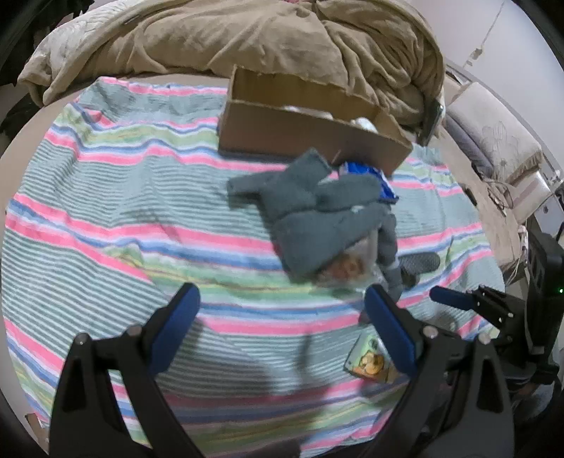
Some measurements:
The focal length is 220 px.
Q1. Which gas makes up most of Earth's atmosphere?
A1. Nitrogen

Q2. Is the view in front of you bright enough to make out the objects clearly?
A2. Yes, the scene is brightly lit and the objects are easy to make out.

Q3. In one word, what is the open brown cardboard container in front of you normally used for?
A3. Storage

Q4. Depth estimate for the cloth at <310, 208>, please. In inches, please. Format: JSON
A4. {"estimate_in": 7.5}

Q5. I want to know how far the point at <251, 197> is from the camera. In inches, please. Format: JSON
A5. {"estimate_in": 8.3}

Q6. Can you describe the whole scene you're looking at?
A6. A striped cloth in pink, blue, green and white covers a large flat surface, with an open brown cardboard box near the far side. In front of the box are a crumpled grey cloth and a few small packaged items. Bunched beige fabric lies behind the box, and black gripper parts show at the bottom of the view.

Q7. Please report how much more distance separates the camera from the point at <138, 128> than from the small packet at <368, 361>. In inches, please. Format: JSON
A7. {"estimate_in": 1.2}

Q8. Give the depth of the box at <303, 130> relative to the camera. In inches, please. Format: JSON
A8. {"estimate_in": 8.7}

